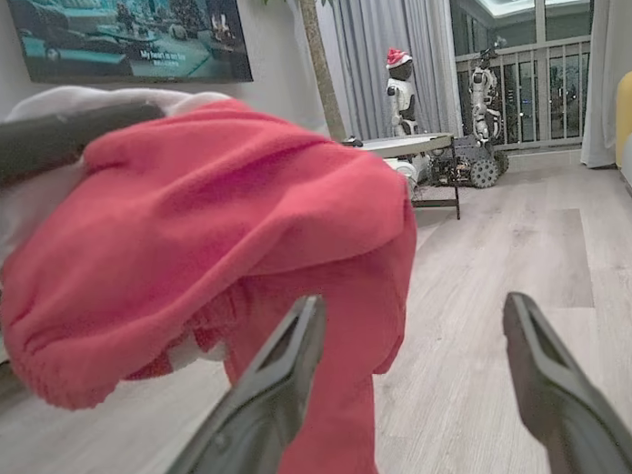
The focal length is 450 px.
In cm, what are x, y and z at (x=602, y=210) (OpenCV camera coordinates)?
(142.5, -13.0, 206.0)

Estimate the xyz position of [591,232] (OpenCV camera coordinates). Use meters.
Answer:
(1.192, -0.017, 1.802)

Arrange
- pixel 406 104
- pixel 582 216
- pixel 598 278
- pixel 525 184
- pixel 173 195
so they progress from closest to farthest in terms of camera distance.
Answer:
pixel 173 195, pixel 598 278, pixel 582 216, pixel 525 184, pixel 406 104

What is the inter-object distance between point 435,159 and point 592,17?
1.559 metres

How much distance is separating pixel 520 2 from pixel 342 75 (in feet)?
5.314

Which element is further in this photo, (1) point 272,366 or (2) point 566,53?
(2) point 566,53

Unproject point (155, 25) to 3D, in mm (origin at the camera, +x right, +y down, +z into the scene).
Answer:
(-703, -947, 2210)

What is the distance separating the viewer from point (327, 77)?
10.081 feet

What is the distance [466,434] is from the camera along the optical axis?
0.861 m

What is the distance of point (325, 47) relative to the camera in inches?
123.14

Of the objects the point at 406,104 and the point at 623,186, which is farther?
the point at 406,104

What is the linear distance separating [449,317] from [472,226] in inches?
40.62

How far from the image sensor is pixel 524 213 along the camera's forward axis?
230.3 cm

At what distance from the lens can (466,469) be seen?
2.556ft

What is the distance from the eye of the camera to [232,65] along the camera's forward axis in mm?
2612

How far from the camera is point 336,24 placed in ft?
11.866

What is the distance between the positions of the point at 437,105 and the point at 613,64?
1373 mm

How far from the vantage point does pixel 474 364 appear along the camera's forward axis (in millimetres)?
1081

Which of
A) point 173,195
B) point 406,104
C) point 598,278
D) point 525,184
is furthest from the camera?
point 406,104

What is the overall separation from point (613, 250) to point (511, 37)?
273.9cm

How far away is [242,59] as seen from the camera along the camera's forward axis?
8.788 ft

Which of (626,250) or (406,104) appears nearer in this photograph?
(626,250)

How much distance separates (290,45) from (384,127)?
3.238ft
